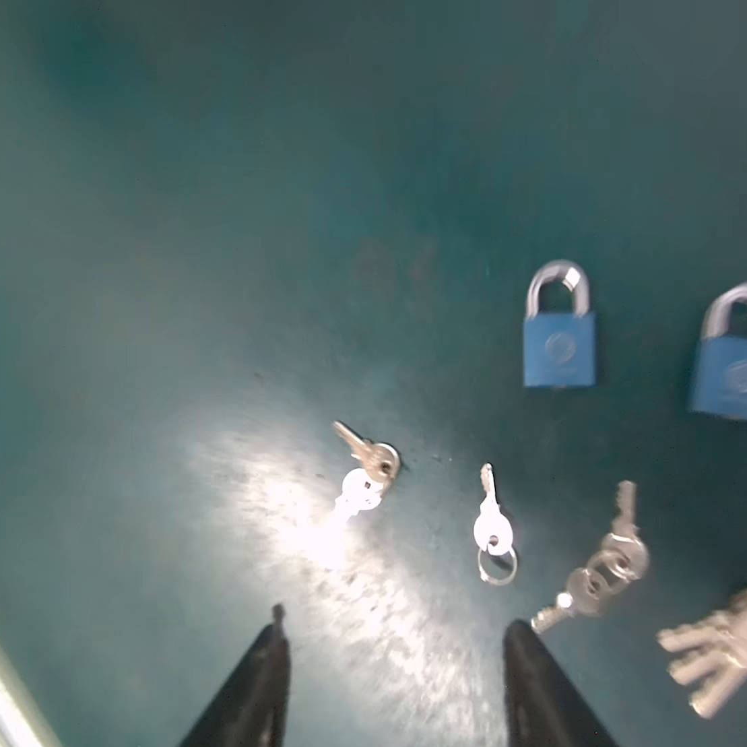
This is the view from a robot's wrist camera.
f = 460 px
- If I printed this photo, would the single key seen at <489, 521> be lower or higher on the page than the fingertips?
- Higher.
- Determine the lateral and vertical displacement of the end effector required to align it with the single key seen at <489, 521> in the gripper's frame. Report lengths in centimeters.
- Right 3.7 cm / down 3.3 cm.
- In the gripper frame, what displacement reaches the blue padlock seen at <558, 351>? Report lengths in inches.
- Right 2.3 in / up 1.0 in / forward 3.5 in.
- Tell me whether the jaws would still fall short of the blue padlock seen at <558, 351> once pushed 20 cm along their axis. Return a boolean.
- False
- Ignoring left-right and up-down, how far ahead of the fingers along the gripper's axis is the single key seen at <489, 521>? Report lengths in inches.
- 2.9 in.
